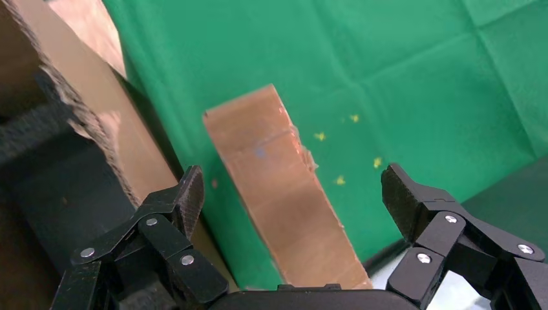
- depth at the spot at (175,254): 90 mm
- depth reading for the spot at (448,240): 94 mm
- estimated depth of the spot at (134,276): 102 mm
- camera depth of the spot at (127,250): 99 mm
- more distant of the spot at (219,281) / the spot at (126,236): the spot at (126,236)
- the spot at (28,206) distance from viewpoint: 405 mm
- Euclidean distance the spot at (126,236) to the spot at (219,281): 45 mm
- point-to-point distance the spot at (448,240)–the spot at (28,206): 522 mm
